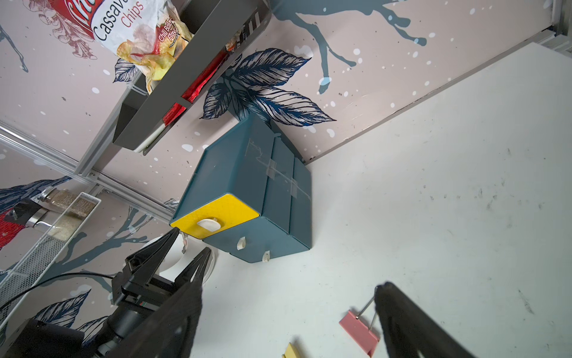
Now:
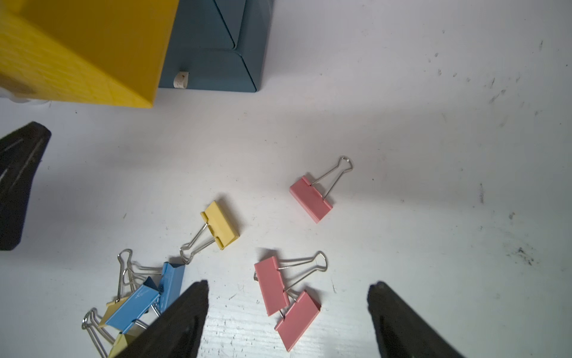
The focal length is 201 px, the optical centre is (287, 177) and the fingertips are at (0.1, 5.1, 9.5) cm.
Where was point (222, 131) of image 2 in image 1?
[292, 283]
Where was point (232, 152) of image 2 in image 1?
[299, 298]
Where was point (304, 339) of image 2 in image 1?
out of view
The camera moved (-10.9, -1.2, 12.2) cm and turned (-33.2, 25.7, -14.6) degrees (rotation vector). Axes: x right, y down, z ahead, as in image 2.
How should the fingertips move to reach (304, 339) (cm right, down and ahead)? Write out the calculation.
Same point in image 1: out of view, so can't triangulate
Estimated depth ~ 22.5 cm
Right of the camera ~ 1.9 cm
Down from the camera ~ 17.0 cm
From the fingertips = (right, down, depth) - fingertips = (1.9, 17.0, 22.5) - (0.1, 5.1, 9.5) = (1.8, 11.9, 13.0) cm
Between the fingers? no
